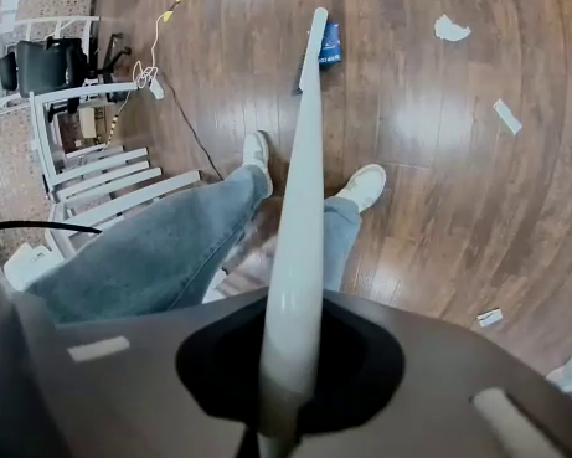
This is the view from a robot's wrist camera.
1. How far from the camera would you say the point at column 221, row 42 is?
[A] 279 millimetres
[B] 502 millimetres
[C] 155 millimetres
B
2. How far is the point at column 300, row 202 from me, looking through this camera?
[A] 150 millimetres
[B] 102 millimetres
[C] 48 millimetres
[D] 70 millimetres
B
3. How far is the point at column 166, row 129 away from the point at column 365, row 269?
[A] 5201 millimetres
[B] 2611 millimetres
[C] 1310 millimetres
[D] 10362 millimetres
C
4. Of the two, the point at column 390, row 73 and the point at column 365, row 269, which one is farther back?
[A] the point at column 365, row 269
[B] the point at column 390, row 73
A
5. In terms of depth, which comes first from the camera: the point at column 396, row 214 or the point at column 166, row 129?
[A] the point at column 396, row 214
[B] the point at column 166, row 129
A
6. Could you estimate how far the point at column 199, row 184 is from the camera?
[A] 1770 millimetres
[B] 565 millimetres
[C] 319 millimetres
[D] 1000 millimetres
D
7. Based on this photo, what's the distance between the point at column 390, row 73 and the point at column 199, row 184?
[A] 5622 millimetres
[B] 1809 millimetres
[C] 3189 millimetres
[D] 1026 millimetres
D
